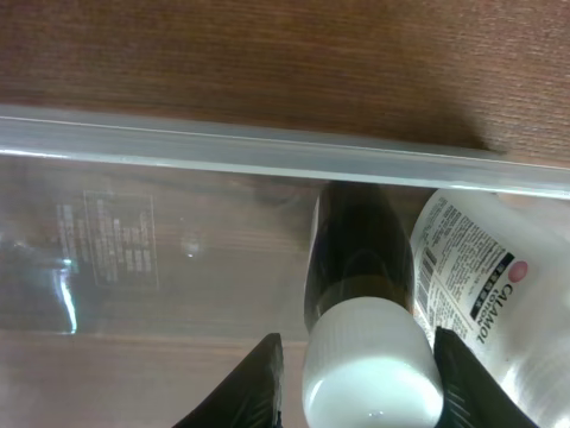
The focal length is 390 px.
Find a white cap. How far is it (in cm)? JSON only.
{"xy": [372, 384], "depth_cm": 7.5}
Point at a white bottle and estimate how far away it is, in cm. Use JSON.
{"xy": [527, 297], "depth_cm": 10.2}
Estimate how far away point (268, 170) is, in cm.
17.6
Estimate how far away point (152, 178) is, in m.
0.18
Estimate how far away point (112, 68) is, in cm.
15.9
